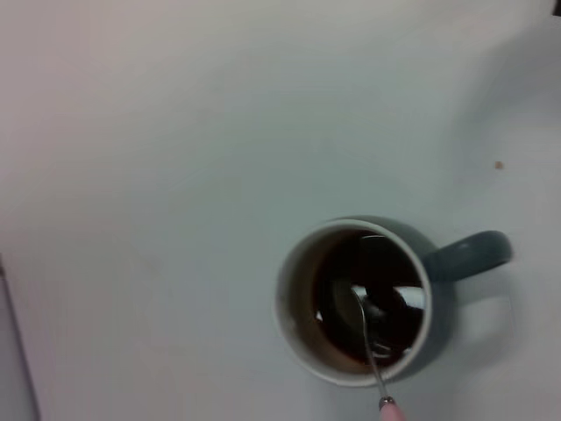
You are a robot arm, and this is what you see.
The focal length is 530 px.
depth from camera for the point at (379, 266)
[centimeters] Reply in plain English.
From the viewpoint of this photo, the point at (379, 266) is 31.7 centimeters away.

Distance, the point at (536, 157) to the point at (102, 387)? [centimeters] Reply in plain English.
Measured point to point, the point at (536, 157) and the point at (102, 387) are 33.8 centimeters apart.

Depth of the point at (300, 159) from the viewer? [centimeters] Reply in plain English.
The z-distance from the camera to the point at (300, 159) is 36.7 centimeters.

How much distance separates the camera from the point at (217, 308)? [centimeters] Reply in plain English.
The z-distance from the camera to the point at (217, 308) is 37.8 centimeters.

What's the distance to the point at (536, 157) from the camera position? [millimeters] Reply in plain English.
In this image, the depth of the point at (536, 157) is roughly 311 millimeters.

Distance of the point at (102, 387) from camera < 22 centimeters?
No.

